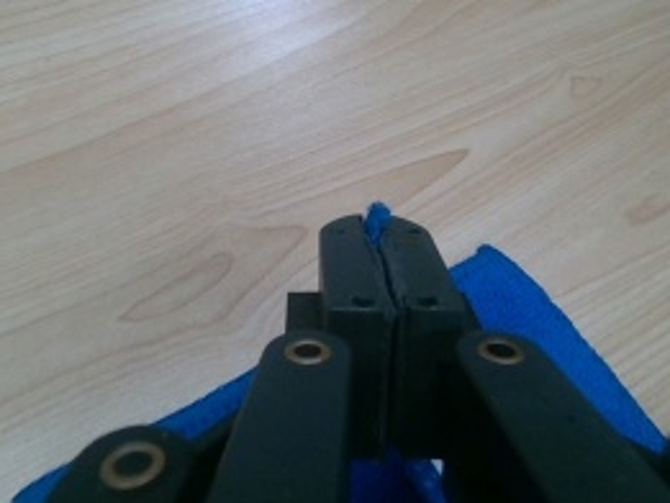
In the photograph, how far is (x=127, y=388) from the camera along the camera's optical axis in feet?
0.471

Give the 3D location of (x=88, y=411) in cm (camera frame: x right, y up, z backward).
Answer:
(-6.2, -4.1, -13.9)

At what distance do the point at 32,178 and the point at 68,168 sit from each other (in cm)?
1.1

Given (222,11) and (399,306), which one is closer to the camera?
(399,306)

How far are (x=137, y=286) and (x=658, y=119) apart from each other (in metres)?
0.219

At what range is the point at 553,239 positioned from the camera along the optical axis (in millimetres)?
194

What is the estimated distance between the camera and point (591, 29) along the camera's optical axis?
0.263 metres

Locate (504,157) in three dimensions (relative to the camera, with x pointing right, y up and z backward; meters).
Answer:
(0.063, 0.035, -0.210)

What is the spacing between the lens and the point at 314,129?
20.0cm

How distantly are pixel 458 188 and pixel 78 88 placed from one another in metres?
0.139

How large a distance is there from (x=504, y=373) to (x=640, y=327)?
0.136 metres

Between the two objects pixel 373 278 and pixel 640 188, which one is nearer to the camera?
pixel 373 278

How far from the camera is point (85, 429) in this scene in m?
0.137

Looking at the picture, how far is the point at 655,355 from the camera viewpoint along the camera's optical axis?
178 mm

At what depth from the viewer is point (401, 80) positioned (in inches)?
8.71

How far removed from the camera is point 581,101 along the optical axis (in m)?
0.234

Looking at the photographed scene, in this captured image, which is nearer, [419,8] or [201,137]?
[201,137]

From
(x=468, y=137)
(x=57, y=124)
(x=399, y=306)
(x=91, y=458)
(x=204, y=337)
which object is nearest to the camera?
(x=91, y=458)

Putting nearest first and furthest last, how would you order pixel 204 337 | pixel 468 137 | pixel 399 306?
pixel 399 306, pixel 204 337, pixel 468 137

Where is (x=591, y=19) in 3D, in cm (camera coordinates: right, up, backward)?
(12.3, 11.2, -26.8)

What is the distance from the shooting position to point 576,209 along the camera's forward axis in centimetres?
20.3

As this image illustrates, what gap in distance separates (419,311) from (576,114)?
183 mm

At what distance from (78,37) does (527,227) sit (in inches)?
7.07
